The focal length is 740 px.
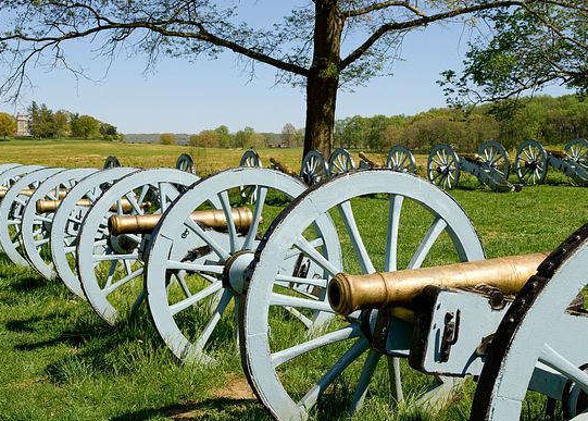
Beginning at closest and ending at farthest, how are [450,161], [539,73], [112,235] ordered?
[112,235]
[450,161]
[539,73]

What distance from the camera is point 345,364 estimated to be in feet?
12.5

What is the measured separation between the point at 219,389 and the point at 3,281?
5483 mm

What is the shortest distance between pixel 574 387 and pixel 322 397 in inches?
77.6

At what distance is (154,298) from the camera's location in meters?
5.41

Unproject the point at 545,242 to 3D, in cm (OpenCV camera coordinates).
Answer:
(356, 45, 1030)

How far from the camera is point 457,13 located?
56.7 feet

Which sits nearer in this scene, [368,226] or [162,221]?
[162,221]

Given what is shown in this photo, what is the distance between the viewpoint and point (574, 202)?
1534 cm

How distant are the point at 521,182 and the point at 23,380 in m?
17.4

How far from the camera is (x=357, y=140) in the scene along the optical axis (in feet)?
224

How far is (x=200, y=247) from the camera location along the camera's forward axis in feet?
19.3

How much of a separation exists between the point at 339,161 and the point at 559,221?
7963 millimetres

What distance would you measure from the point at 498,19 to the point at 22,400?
52.4 ft

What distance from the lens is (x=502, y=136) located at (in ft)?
198

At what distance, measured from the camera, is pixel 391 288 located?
286 centimetres

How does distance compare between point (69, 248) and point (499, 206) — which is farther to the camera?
point (499, 206)

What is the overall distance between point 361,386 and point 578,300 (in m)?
1.42

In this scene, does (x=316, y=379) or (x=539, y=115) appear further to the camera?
(x=539, y=115)

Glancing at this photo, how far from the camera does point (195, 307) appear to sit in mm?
6388

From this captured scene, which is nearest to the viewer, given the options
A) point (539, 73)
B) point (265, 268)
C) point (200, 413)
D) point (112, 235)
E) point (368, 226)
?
point (265, 268)

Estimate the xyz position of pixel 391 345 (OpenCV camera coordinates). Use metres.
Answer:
(0.42, 0.58, 3.12)

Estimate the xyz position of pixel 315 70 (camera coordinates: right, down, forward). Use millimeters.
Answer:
(536, -3328, 17958)
